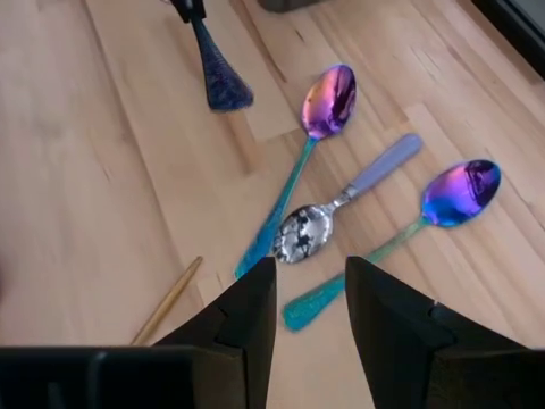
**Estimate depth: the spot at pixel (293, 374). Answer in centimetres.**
Depth: 24.4cm.

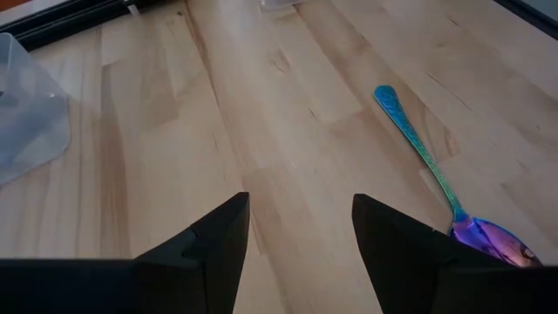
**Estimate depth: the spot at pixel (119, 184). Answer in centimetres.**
Depth: 28.2cm.

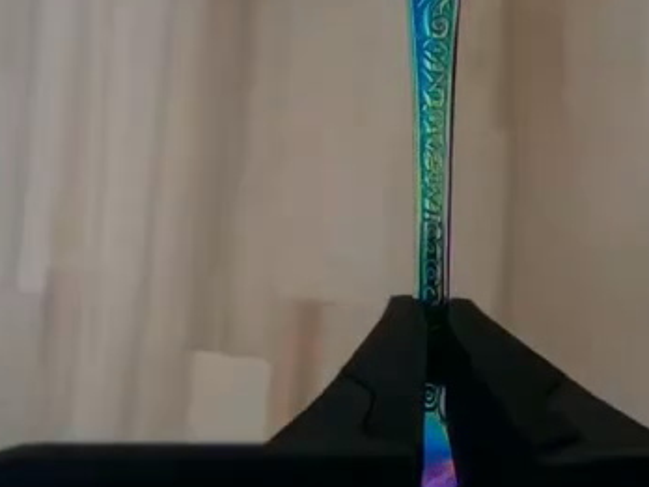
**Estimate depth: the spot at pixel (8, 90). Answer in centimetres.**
Depth: 34.7cm.

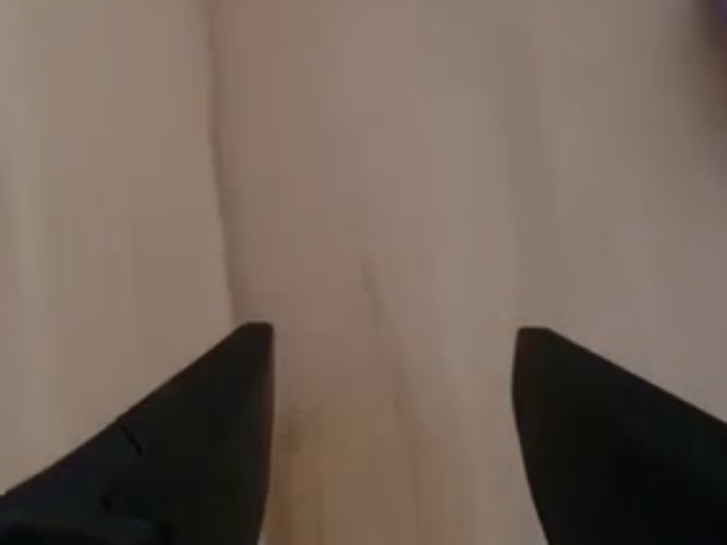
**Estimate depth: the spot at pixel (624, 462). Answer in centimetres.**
Depth: 7.7cm.

